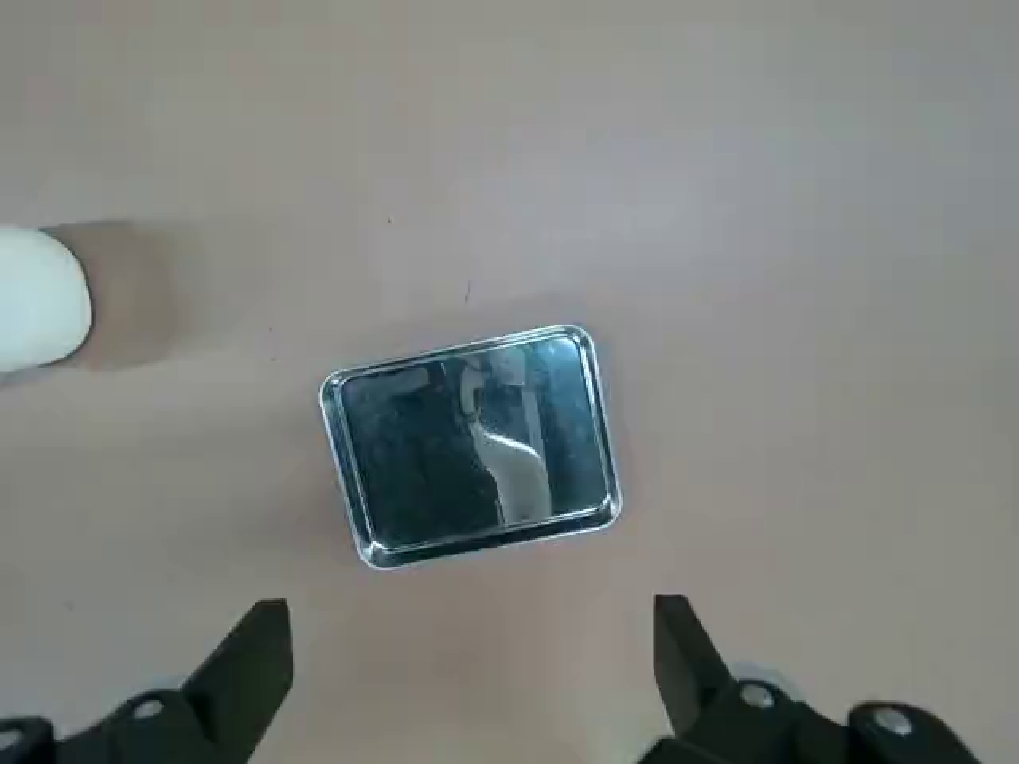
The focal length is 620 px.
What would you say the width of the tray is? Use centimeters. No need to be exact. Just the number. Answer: 27
